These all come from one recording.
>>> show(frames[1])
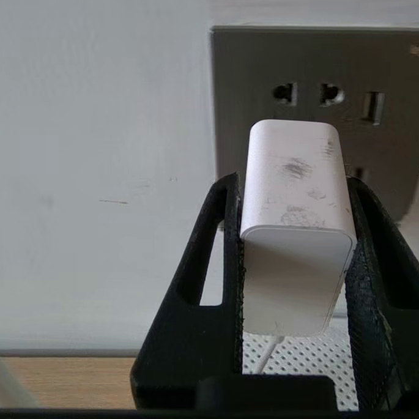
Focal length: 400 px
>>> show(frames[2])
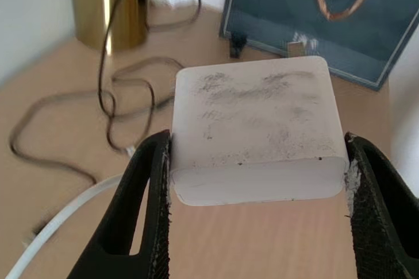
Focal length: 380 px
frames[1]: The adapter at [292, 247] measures 1.0 in across.
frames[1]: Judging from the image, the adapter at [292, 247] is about 2.7 in long.
